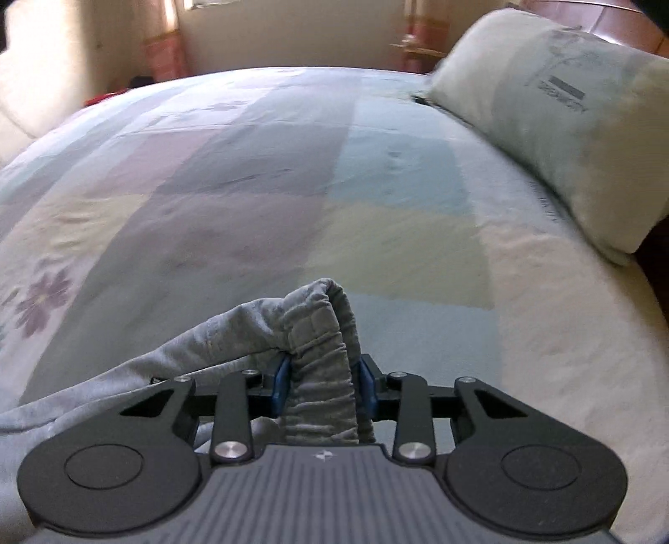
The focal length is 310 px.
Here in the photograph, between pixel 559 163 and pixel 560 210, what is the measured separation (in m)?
0.064

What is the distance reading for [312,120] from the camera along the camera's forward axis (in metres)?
0.489

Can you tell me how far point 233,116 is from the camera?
52.2 centimetres

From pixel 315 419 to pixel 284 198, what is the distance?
25.0cm

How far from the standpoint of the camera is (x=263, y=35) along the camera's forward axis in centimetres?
156.4

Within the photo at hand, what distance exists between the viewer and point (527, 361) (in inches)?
7.62

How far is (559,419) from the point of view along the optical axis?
0.527ft

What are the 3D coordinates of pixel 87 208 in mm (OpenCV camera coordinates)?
(-344, -113, 332)

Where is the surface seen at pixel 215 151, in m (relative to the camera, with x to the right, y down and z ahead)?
(-0.170, -0.204, 0.410)

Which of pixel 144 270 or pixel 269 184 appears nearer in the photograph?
pixel 144 270

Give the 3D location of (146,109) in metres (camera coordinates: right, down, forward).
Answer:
(-0.517, -0.508, 0.660)

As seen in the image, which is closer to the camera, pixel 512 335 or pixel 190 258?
pixel 512 335

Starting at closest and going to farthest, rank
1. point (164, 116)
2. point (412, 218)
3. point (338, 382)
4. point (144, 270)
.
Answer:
point (338, 382)
point (144, 270)
point (412, 218)
point (164, 116)

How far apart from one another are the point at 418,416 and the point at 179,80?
4.577 feet

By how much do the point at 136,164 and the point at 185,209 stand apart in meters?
0.210

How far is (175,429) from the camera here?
60 mm

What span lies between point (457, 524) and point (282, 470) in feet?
0.108

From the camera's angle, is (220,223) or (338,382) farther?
(220,223)

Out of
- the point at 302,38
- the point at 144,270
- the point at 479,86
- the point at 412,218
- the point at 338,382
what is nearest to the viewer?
the point at 338,382

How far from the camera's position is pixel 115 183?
368mm

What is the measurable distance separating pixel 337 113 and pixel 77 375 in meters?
0.565

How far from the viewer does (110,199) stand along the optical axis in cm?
34.0

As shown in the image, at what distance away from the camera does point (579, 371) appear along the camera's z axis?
182 millimetres
